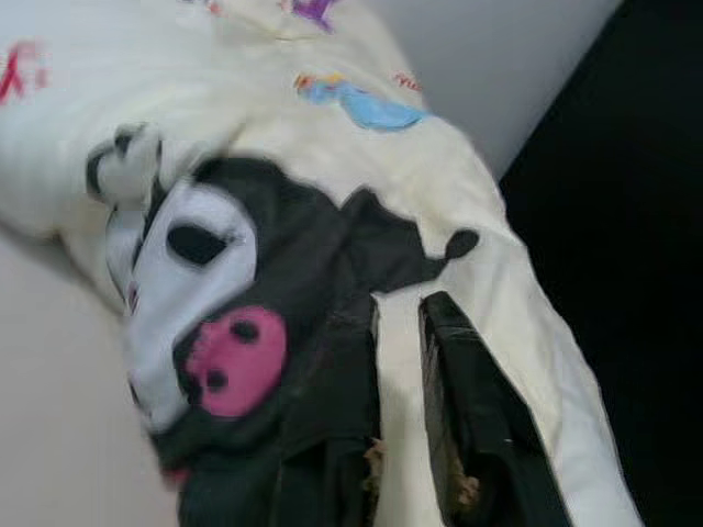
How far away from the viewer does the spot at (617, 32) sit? 86.2 cm
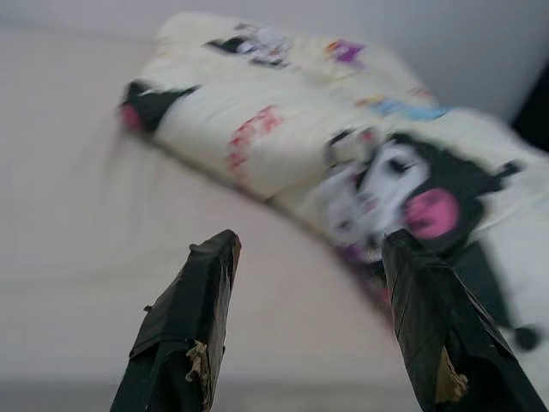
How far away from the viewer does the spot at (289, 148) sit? 35.3 cm
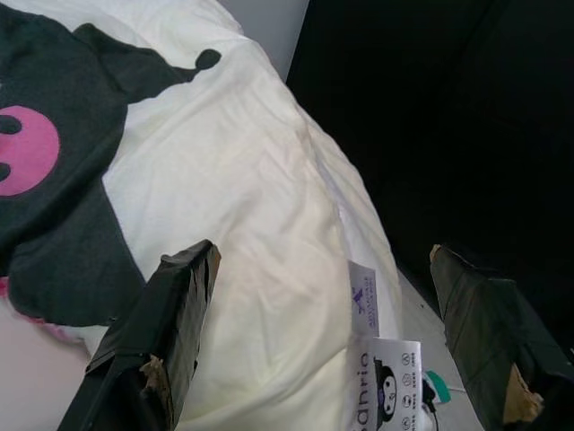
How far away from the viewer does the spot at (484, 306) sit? 7.9 cm
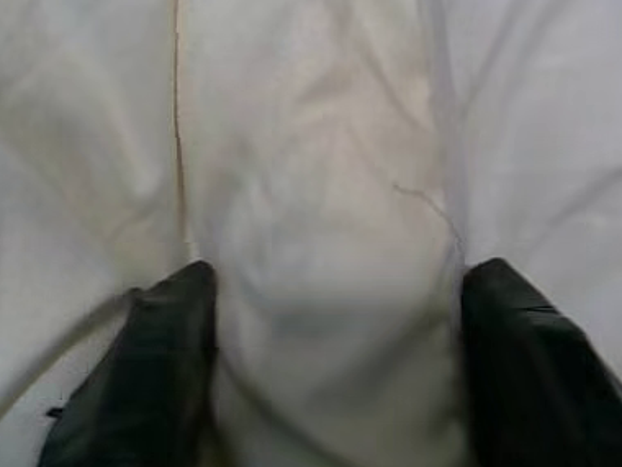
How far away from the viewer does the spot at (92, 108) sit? 10.4 cm
